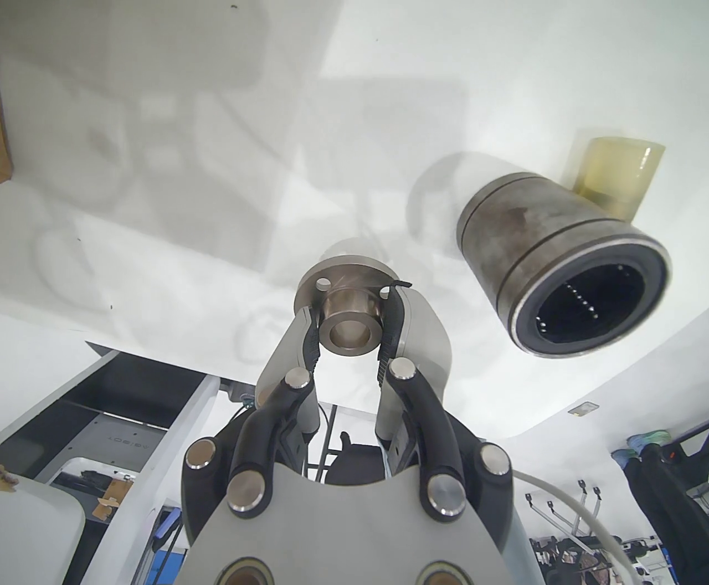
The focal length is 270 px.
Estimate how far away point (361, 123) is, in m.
0.113
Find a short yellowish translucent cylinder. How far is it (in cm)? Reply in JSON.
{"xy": [615, 174], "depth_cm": 10.6}
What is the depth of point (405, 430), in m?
0.078
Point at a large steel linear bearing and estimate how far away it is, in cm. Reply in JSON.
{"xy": [559, 260], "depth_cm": 7.6}
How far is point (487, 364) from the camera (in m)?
0.212
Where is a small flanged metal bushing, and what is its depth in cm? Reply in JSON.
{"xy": [349, 311], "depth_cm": 11.7}
